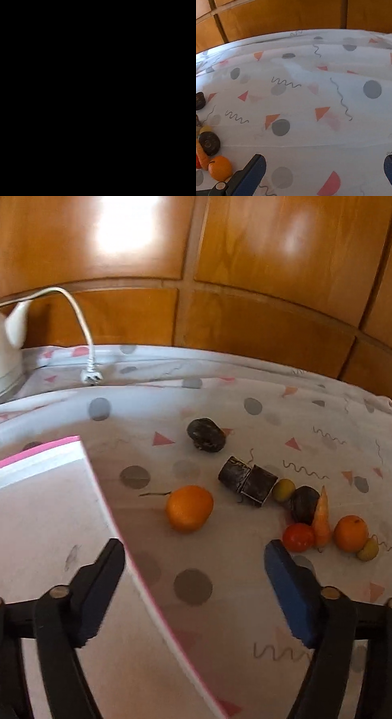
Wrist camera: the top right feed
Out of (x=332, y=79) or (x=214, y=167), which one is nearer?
(x=214, y=167)

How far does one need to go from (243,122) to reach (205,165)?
103mm

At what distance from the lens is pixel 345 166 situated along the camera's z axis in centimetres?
16.3

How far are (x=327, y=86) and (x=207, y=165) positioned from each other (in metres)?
0.243

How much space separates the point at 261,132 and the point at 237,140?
0.154ft

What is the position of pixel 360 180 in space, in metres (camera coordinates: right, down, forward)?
(0.080, 0.104, 0.146)

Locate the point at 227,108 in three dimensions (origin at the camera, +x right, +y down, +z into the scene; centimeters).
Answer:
(-13.6, 1.8, 27.4)

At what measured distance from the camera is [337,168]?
0.164 m

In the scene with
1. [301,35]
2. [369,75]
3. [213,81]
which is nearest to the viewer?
[369,75]

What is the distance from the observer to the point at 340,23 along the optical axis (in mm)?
349

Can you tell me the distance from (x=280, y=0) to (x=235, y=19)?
5.92 inches

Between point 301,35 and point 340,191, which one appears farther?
point 301,35

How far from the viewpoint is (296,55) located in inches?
11.97

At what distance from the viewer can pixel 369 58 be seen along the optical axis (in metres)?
0.264

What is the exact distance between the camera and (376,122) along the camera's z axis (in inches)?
7.50

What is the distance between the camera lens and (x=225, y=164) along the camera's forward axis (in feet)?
0.568

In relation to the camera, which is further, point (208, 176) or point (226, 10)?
point (226, 10)

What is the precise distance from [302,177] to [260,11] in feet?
1.334

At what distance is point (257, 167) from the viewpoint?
93mm

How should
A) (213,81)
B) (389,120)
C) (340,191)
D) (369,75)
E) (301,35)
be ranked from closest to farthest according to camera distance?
1. (340,191)
2. (389,120)
3. (369,75)
4. (213,81)
5. (301,35)

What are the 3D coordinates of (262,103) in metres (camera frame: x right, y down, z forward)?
(-0.059, 0.009, 0.265)

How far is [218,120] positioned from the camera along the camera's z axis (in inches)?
10.26

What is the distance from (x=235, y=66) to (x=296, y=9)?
8.35 inches
